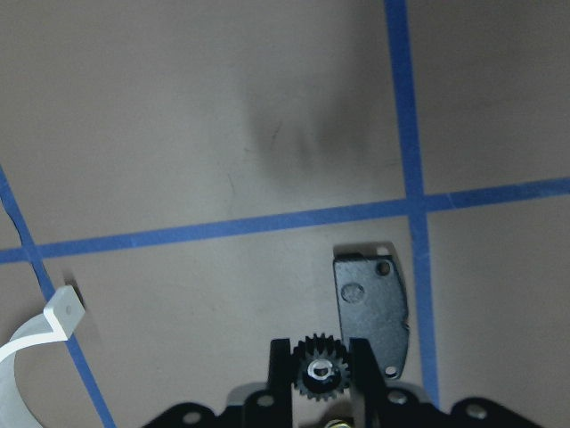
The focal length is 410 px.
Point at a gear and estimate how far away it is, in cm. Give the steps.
Position in the image: (319, 357)
Edges: (320, 336), (322, 398)
Size in pixels = sqrt((322 - 320)^2 + (398 - 336)^2) = 62 px
True size: about 2.1 cm
Distance = focal length * true size / size in pixels = 410 * 2.1 / 62 = 13.9 cm
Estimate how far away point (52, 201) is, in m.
0.25
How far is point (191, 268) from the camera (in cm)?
26.0
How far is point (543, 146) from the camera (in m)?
0.21
